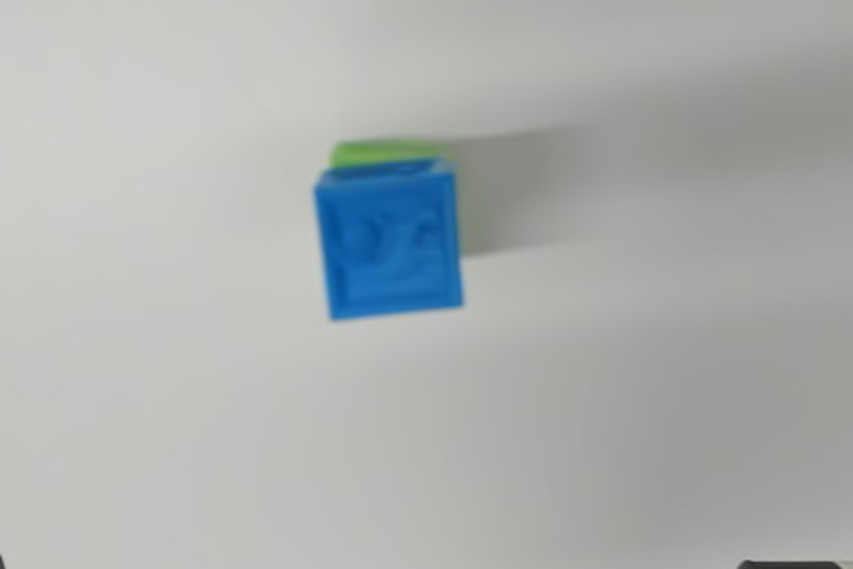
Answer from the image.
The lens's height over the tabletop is 45.0 cm.
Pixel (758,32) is 0.0 cm above the tabletop.
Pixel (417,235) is 10.3 cm above the tabletop.
